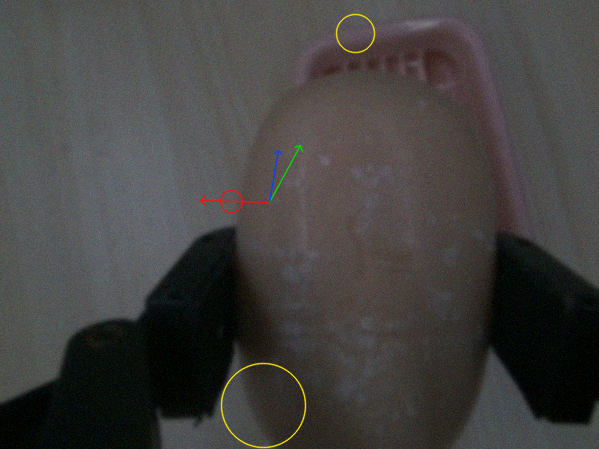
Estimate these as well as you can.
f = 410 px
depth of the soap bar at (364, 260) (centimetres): 7.1
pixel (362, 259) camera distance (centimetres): 7.1
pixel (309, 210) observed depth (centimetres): 7.3
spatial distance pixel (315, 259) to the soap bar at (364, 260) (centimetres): 0.9
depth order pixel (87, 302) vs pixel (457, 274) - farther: pixel (87, 302)
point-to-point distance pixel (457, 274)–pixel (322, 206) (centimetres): 2.8
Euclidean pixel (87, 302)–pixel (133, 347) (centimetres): 15.3
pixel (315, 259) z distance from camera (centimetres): 7.2
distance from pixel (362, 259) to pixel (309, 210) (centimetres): 1.3
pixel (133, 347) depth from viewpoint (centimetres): 6.3
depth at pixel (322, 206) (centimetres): 7.3
